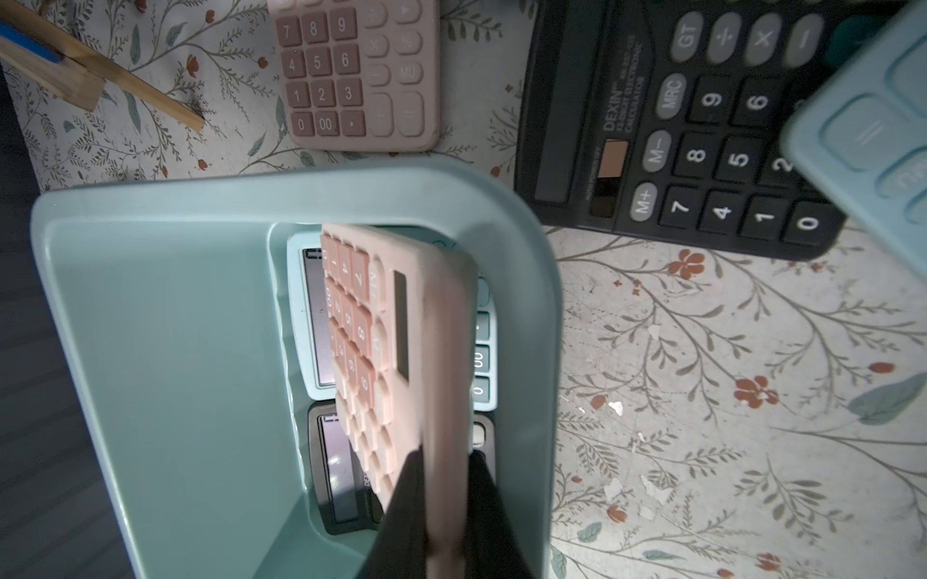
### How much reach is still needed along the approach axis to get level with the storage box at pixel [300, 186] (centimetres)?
1.9

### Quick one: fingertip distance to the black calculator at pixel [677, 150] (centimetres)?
16.0

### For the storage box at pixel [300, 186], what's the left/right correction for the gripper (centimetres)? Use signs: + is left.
3.8

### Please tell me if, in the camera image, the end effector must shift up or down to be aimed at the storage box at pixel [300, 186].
up

